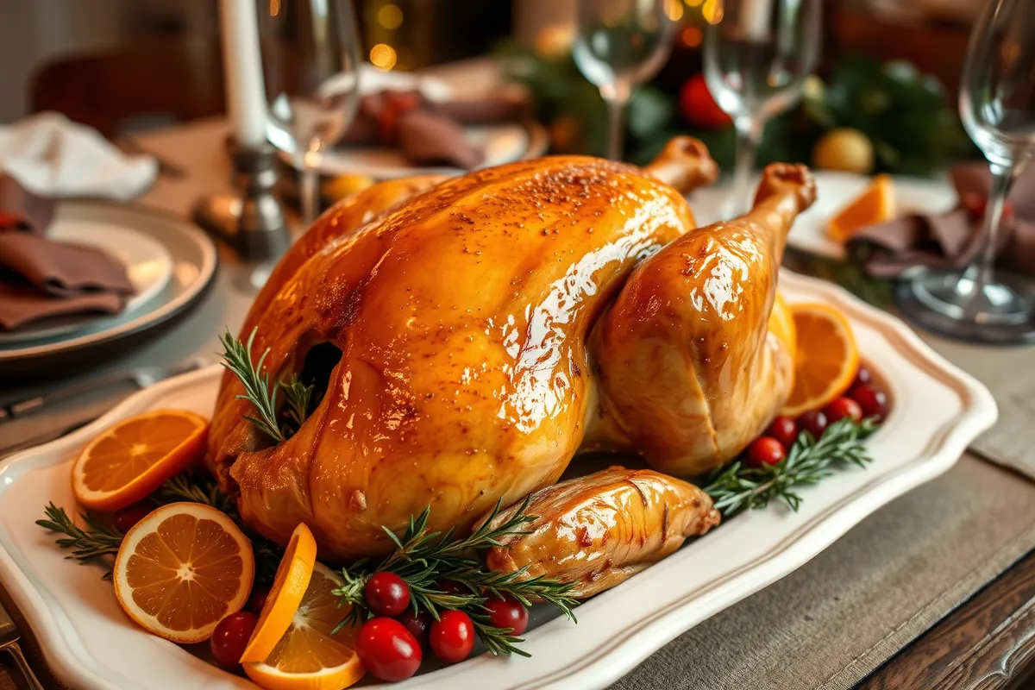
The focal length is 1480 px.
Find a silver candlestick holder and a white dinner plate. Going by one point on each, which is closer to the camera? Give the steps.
Silver candlestick holder: at (247, 207), depth ~ 124.9 cm
White dinner plate: at (398, 166), depth ~ 137.8 cm
Depths: 124.9 < 137.8
Closer: silver candlestick holder
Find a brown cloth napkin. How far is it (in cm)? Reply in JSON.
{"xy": [429, 126], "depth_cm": 137.0}
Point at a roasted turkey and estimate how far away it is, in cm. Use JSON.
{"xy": [506, 341], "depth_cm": 85.1}
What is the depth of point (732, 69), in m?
1.27
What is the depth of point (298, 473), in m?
0.83
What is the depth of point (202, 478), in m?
0.92
